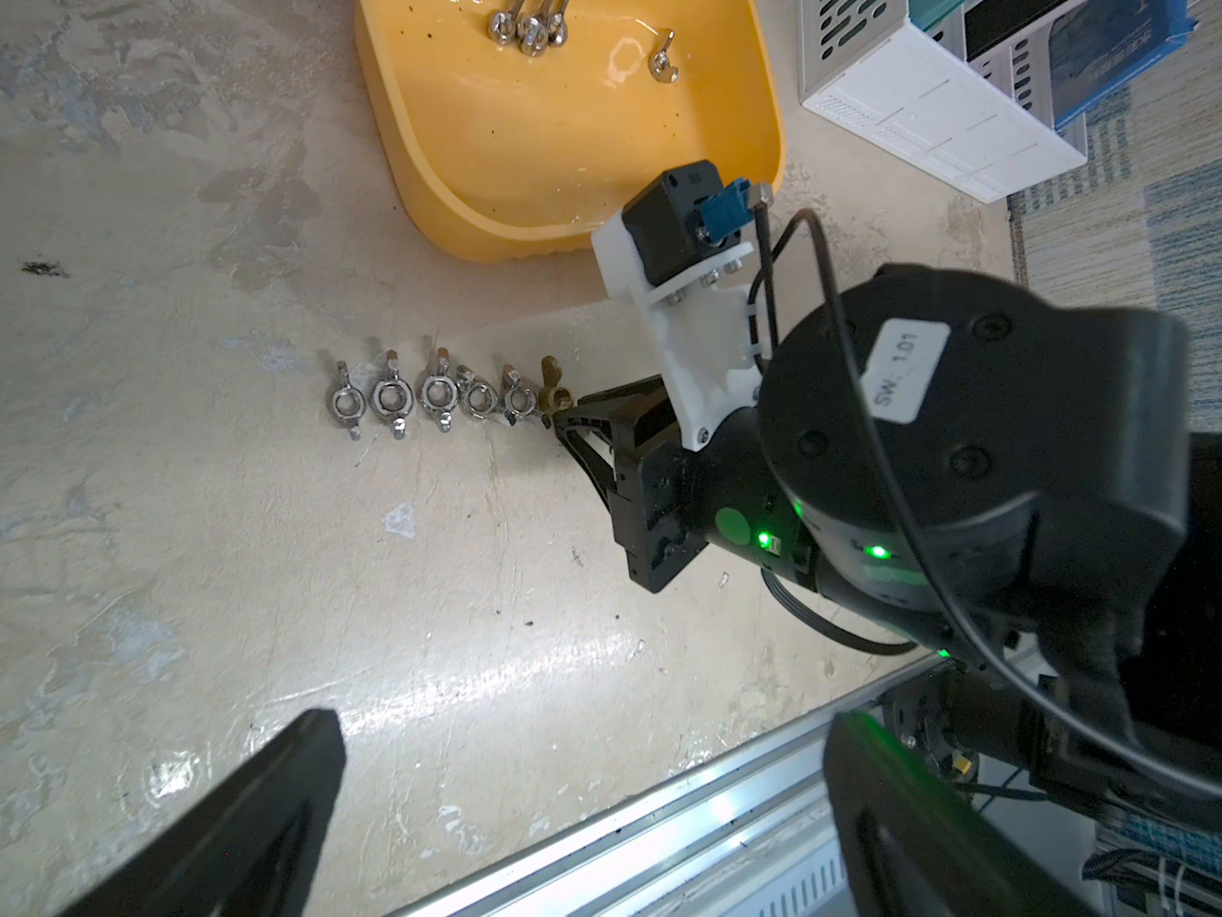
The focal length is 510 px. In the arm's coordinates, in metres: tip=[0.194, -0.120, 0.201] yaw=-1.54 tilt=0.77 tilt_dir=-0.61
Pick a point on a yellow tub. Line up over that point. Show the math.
Yellow tub: pixel (562, 144)
Spot straight below the gripper: (401, 597)
Gap right in the image ≈ 0.081 m
Gap up in the image ≈ 0.250 m
Image right, in the arm's axes = (cos(yaw), sin(yaw)) = (cos(-1.54), sin(-1.54)) = (0.031, -1.000)
Image up, in the arm's axes = (-sin(yaw), cos(yaw)) = (1.000, 0.031)
Move = gap right × image right + gap up × image up = 0.081 × (0.031, -1.000) + 0.250 × (1.000, 0.031) = (0.253, -0.073) m
Goal = tip + move = (0.194, -0.120) + (0.253, -0.073) = (0.447, -0.193) m
Distance to move = √(0.253² + (-0.073)²) = 0.263 m
Lined up before moving (within 0.02 m)? 0.263 ≥ 0.02, so no
